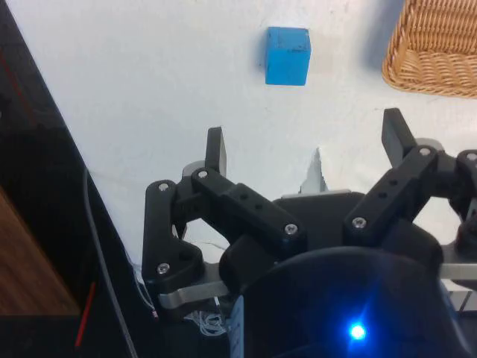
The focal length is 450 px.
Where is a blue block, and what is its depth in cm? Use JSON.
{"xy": [288, 54], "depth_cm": 52.5}
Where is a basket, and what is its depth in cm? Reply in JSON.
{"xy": [436, 51], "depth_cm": 56.0}
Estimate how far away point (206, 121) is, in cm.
66.2
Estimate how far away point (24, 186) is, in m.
1.547
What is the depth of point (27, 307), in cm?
115.3
